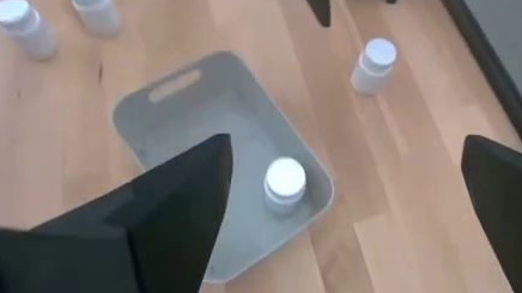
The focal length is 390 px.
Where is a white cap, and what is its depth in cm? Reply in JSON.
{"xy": [285, 176], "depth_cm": 35.6}
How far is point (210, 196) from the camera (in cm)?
9.8
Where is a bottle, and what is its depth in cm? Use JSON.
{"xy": [16, 16], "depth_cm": 41.3}
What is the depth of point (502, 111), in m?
0.503
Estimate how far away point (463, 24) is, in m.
0.554
